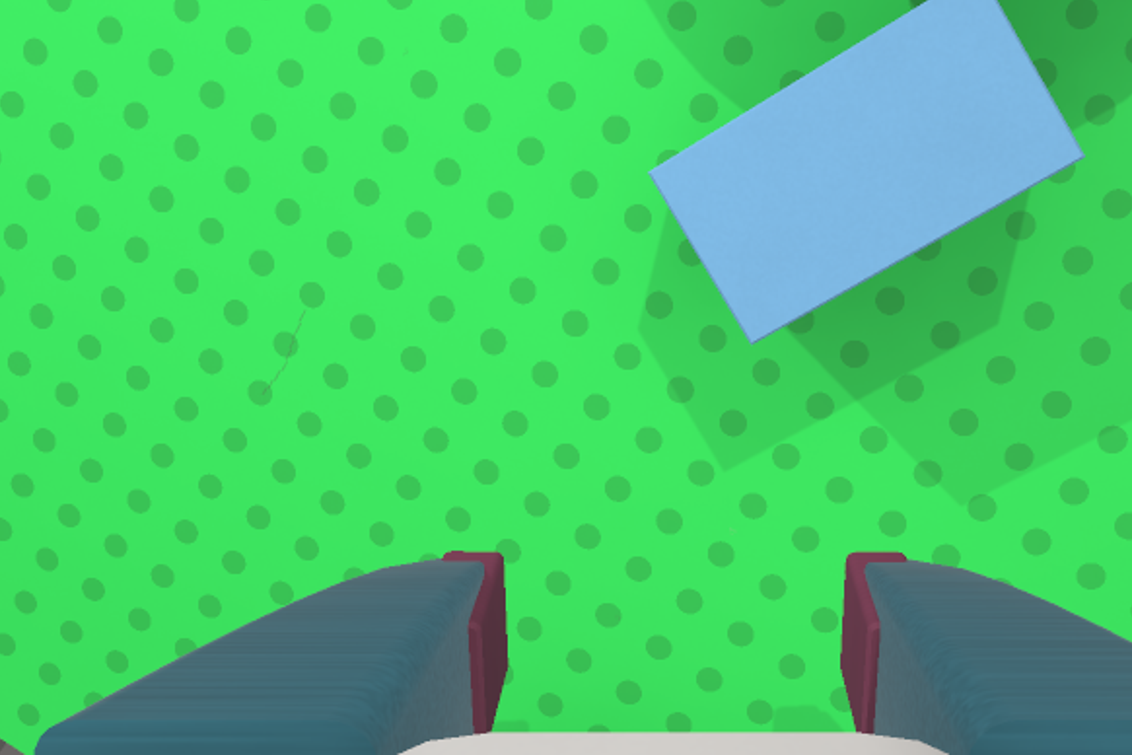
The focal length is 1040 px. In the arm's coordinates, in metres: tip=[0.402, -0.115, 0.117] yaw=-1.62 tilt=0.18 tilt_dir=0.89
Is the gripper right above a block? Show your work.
Block: at (868, 158)
Spot straight below the gripper: (718, 471)
Gap right in the picture ≈ 0.024 m
Gap up in the picture ≈ 0.059 m
Picture right, in the arm's axes = (cos(yaw), sin(yaw)) = (cos(-1.62), sin(-1.62)) = (-0.049, -0.999)
Picture up, in the arm's axes = (-sin(yaw), cos(yaw)) = (0.999, -0.049)
Move = gap right · picture right + gap up · picture up = 0.024 · (-0.049, -0.999) + 0.059 · (0.999, -0.049) = (0.058, -0.027) m
Goal = tip + move = (0.402, -0.115) + (0.058, -0.027) = (0.460, -0.142) m
Length of the move = √(0.058² + (-0.027)²) = 0.064 m
Lined up (within 0.02 m)? 0.064 ≥ 0.02, so no
